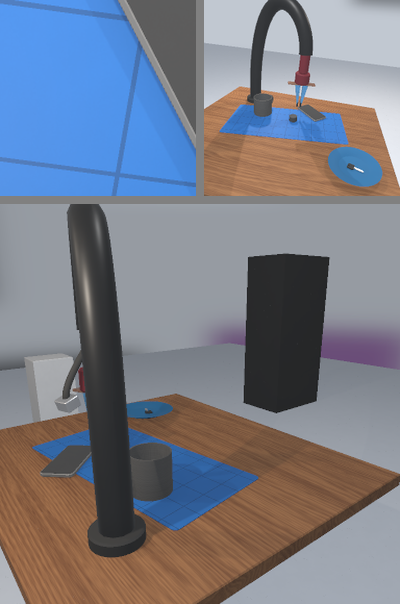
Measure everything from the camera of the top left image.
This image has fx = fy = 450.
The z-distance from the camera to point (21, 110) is 15.2 cm.
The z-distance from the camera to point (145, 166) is 15.8 cm.
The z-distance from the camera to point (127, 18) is 14.1 cm.
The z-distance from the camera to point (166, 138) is 15.6 cm.
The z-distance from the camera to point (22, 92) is 15.1 cm.
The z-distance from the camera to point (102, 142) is 15.6 cm.
